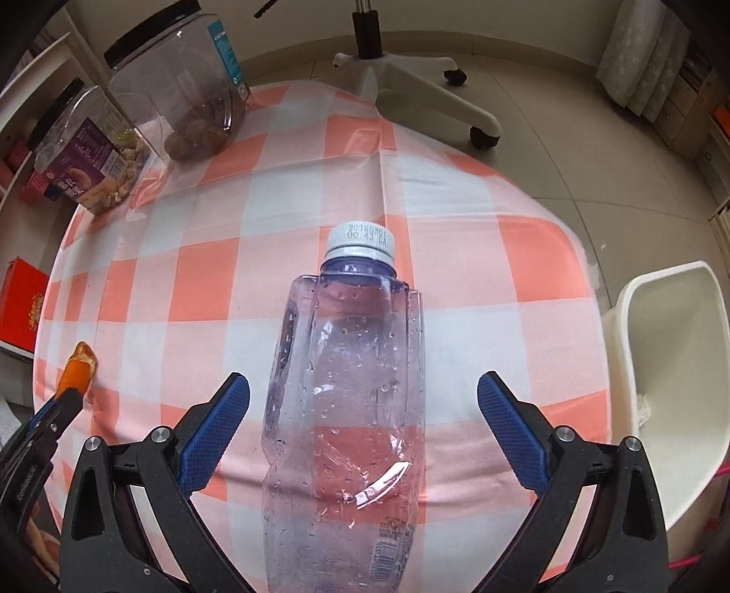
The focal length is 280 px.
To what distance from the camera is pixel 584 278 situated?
0.136 metres

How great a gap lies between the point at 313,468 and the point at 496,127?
1.955 ft

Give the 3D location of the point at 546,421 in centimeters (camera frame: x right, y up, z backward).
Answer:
(5.9, -4.0, -7.1)

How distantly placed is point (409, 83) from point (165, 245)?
1.732 feet

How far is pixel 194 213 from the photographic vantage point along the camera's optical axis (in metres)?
0.185

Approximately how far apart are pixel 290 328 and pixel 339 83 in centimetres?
59.1

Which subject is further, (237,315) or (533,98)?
(533,98)

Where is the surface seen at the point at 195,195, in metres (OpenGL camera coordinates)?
(-0.141, 0.085, -0.191)

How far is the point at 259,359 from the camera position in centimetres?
14.3

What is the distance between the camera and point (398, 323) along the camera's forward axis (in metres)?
0.096

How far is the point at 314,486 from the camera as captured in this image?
0.259 feet

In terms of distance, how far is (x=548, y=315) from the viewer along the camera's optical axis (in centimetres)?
13.1

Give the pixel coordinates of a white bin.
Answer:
(657,365)

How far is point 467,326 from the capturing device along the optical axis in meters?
0.135

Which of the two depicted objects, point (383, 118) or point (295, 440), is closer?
point (295, 440)

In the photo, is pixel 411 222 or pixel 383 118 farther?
pixel 383 118

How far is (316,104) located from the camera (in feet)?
0.706

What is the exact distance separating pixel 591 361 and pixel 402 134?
204 mm
